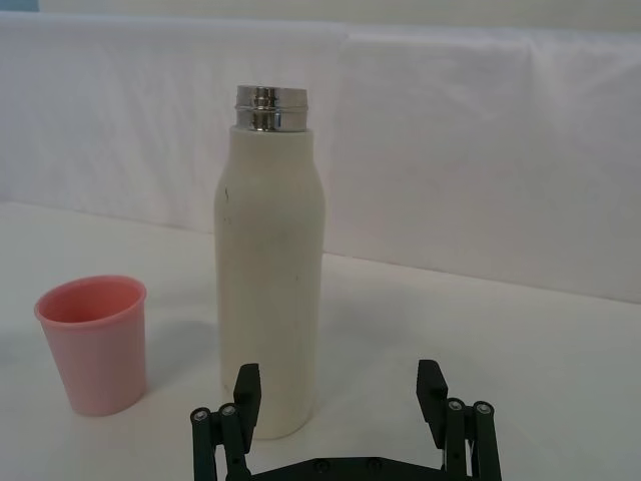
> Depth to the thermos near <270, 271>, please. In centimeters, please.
Estimated at 22.3 cm.
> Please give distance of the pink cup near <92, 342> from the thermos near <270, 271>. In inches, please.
It's about 5.1 in.
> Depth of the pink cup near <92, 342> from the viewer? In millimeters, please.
I'd estimate 250 mm.
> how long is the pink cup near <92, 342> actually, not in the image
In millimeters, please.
Somewhere around 100 mm.
